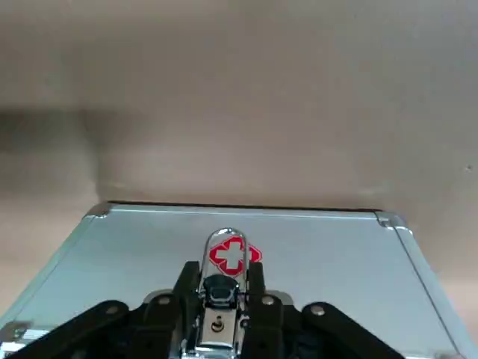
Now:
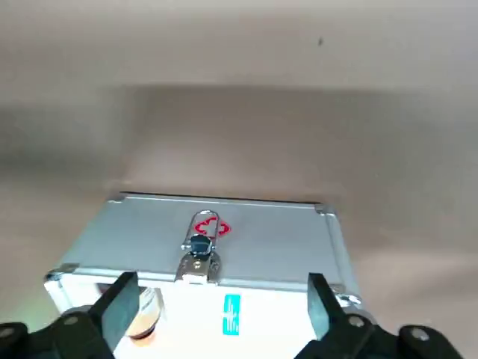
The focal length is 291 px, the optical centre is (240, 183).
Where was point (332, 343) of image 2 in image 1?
on the gripper
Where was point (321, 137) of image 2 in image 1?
[392, 116]
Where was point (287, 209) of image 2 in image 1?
[339, 221]
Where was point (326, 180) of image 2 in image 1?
[393, 179]
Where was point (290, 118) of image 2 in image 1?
[348, 88]
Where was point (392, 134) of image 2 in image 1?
out of view
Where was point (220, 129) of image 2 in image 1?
[242, 109]
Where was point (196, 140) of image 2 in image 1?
[207, 127]
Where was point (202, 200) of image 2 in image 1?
[218, 212]
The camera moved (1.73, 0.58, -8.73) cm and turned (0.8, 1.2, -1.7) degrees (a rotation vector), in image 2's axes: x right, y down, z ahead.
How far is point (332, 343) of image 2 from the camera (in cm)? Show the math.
In image 1: it moves with the camera, so can't triangulate
Depth by eye ≈ 8.2 cm
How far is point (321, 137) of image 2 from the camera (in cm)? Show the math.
In image 1: (392, 116)
Lens distortion: small
With the camera's turn undone = (392, 116) rotated by (-0.8, -1.2, 1.7) degrees = (386, 125)
Parallax in x = 386 - 321 = 65 px
Pixels from centre = 386 - 240 = 146 px
Depth = (focal length * move right - pixels from centre * move ahead) / parallax = (291 * 1.73 - 146 * (-8.73)) / 65 = (503.43 - (-1274.58)) / 65 = 1778.01 / 65 = 27.4 cm
